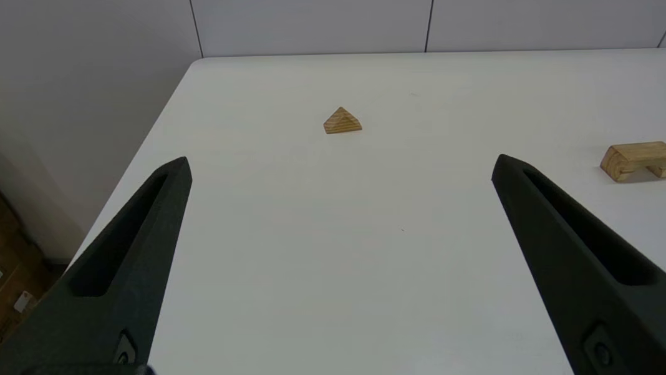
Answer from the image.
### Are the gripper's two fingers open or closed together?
Open, spread wide apart

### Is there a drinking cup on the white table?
No, there is no cup on the table.

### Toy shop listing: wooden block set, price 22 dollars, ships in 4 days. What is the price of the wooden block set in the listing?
The wooden block set costs 22 dollars.

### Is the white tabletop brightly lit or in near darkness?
Brightly lit

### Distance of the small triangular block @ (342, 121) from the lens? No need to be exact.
about 53 centimetres

